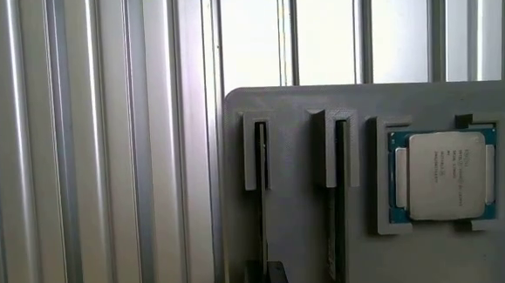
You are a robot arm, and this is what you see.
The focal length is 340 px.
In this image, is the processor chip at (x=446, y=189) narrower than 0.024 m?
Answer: no
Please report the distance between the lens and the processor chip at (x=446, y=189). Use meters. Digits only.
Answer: 0.160
